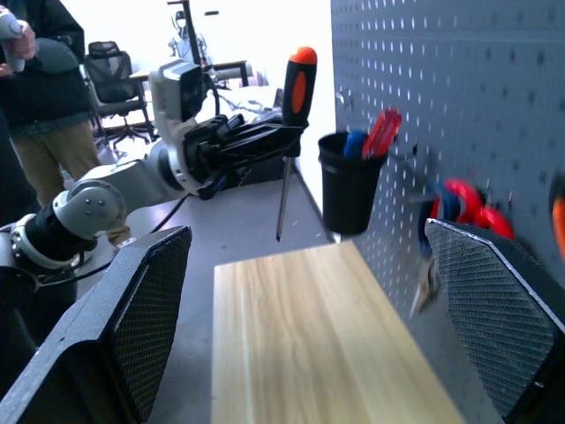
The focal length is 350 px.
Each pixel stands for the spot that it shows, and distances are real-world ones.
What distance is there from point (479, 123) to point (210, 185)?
23.0cm

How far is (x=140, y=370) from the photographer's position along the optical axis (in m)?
0.07

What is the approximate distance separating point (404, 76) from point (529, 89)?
166 mm

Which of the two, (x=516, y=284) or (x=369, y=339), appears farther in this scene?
(x=369, y=339)

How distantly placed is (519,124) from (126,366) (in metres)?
0.28

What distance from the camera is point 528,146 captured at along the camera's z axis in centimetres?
23.4

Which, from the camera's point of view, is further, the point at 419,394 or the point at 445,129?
the point at 419,394

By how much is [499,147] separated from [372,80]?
0.766ft

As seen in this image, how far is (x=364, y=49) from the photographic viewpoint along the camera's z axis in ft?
1.51

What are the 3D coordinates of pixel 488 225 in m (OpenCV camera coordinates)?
(0.153, 0.012, 0.250)

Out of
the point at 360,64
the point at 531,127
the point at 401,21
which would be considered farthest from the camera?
the point at 360,64

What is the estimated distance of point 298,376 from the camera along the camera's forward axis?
1.467 ft

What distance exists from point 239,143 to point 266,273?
39.0 centimetres

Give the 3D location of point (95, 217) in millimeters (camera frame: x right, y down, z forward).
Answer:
(-177, 9, 339)

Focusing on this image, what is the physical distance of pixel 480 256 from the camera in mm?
79

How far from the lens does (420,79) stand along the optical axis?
0.34m

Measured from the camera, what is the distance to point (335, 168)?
1.274 ft

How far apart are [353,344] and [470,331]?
0.43 metres

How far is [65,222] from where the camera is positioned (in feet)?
1.10

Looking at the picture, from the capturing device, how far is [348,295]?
57.4cm

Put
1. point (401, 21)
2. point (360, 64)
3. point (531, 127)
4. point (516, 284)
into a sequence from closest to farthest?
1. point (516, 284)
2. point (531, 127)
3. point (401, 21)
4. point (360, 64)

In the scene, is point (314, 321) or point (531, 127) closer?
point (531, 127)

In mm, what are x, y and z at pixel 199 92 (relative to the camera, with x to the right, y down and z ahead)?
(-67, -100, 298)
